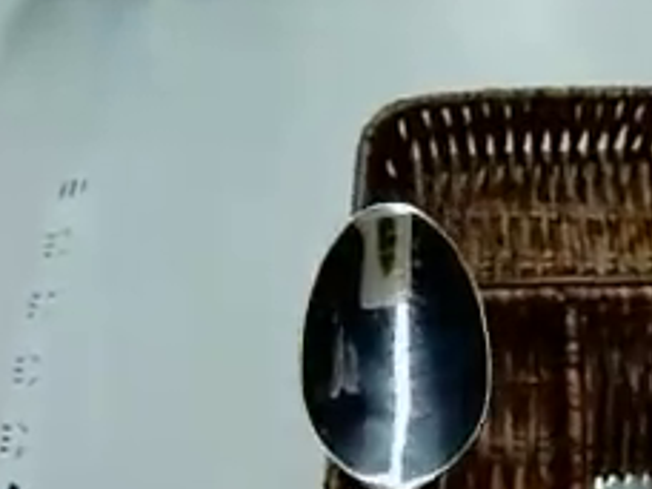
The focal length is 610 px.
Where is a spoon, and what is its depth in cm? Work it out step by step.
Location: (393, 336)
Endpoints: (315, 428), (478, 428)
Size in pixels = 478 - 315 = 163 px
Actual size ≈ 3.5 cm
Depth = focal length · actual size / size in pixels = 610 · 3.5 / 163 = 13.1 cm
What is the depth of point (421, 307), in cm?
12.8
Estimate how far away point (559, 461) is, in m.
0.225
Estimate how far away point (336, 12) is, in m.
0.372
